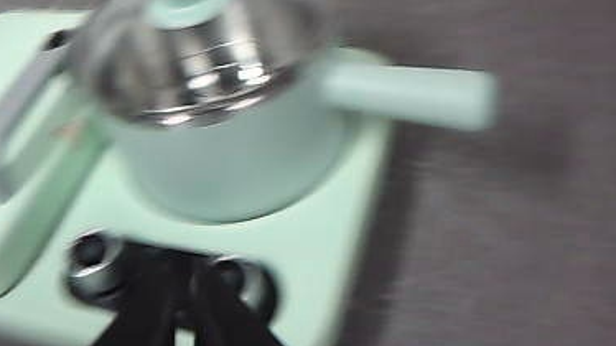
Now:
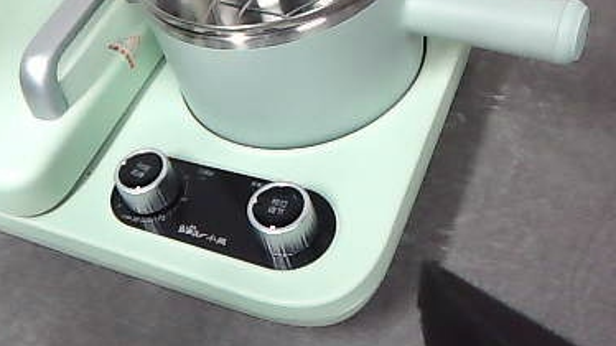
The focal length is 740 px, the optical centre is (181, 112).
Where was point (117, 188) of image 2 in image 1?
[67, 270]
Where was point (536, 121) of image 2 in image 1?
[460, 185]
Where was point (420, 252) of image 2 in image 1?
[366, 318]
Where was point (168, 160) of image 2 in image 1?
[117, 239]
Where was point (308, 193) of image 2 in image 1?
[258, 265]
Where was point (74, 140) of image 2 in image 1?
[22, 225]
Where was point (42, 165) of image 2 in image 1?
out of view
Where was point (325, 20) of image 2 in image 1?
[257, 99]
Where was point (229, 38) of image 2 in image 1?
[167, 120]
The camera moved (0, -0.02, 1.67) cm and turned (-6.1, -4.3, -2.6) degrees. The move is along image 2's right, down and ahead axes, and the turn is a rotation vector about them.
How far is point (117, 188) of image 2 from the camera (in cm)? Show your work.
In image 1: (67, 270)
Lens distortion: small
Corrected for the turn = (67, 270) rotated by (6.1, 4.3, 2.6) degrees = (120, 184)
Disparity in y = 184 − 188 = -4 px, too small to triangulate
Estimated depth ≈ 43.5 cm
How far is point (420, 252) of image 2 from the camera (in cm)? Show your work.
In image 1: (366, 318)
Lens distortion: small
Corrected for the turn = (366, 318) rotated by (6.1, 4.3, 2.6) degrees = (413, 248)
Disparity in x = 413 − 420 = -7 px, too small to triangulate
Estimated depth ≈ 41.2 cm
